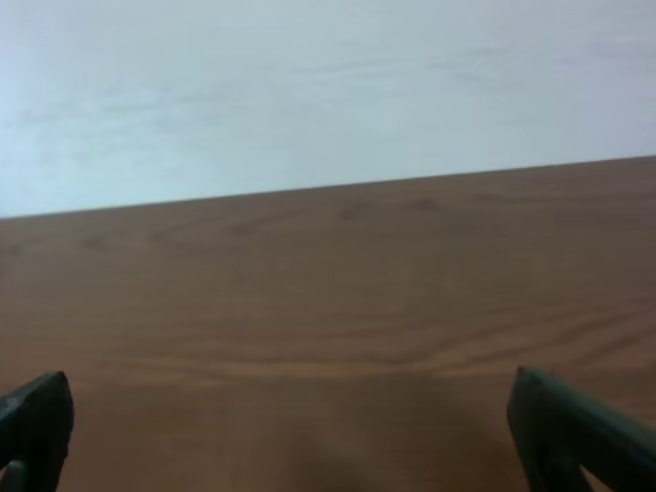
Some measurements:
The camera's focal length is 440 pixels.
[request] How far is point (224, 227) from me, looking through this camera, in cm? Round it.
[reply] 55 cm.
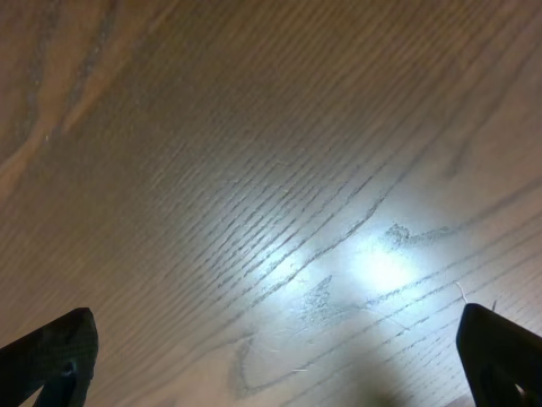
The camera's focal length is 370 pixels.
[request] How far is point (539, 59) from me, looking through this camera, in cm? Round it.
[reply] 20 cm.
